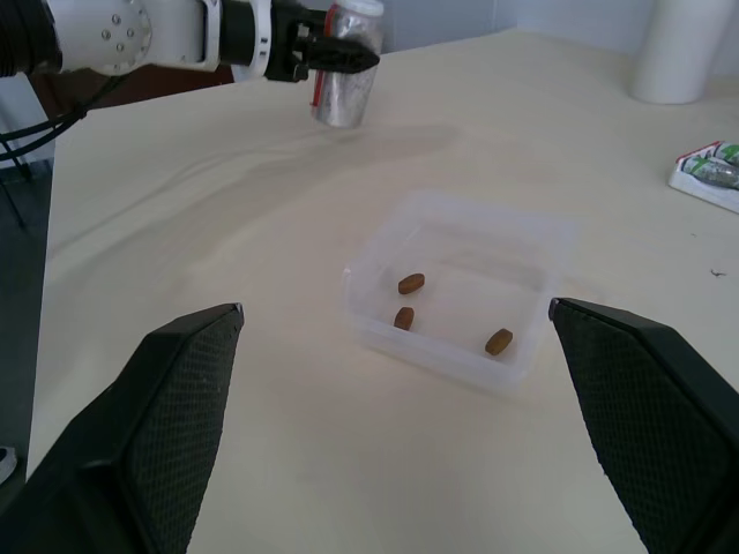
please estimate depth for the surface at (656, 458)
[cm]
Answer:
about 6.7cm
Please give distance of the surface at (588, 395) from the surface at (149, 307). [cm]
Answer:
about 27.5cm
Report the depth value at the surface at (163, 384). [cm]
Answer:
about 6.4cm
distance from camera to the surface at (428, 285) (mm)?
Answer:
about 292mm
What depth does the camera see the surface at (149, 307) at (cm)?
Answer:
about 29.4cm
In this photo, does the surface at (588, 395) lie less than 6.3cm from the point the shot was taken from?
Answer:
no
